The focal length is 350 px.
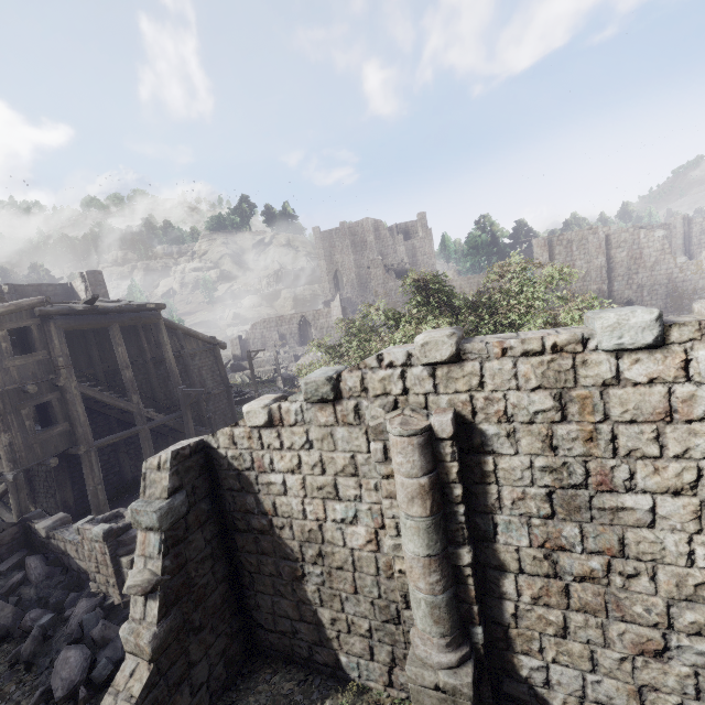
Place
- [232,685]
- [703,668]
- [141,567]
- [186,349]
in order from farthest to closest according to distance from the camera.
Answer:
[186,349]
[232,685]
[141,567]
[703,668]

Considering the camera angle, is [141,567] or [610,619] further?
[141,567]

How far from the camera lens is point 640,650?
15.8 ft

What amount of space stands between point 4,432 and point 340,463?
1290 cm

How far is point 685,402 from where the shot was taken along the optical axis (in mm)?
4160

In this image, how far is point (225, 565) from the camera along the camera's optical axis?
303 inches

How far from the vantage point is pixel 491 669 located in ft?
19.0

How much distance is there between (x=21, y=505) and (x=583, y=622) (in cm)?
1628

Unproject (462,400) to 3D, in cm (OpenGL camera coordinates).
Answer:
(162, -71, -521)

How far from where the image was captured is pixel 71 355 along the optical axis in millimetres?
15812

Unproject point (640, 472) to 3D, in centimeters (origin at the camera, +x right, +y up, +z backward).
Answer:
(365, -152, -447)

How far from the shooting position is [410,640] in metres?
5.84

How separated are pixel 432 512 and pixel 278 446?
3106 mm

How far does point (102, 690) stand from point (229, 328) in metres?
72.1

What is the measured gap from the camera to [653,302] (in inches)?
1391

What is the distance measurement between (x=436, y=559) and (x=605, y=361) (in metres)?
3.61

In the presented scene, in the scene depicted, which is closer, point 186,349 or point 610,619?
point 610,619

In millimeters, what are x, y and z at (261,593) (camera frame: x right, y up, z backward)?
(-1983, -5252, -7691)

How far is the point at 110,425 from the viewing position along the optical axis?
1688 cm

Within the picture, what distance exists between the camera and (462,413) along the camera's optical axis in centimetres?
525

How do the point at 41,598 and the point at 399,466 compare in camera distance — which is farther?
the point at 41,598

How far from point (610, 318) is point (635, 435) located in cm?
152

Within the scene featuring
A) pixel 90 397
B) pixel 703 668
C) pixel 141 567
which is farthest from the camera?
pixel 90 397
